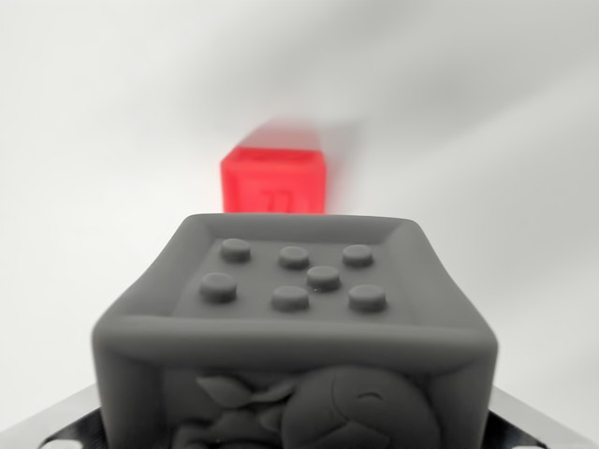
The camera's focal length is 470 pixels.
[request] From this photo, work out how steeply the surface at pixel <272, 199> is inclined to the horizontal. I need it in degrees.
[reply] Approx. 2°
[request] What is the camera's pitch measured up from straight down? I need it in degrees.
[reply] Approx. 17°
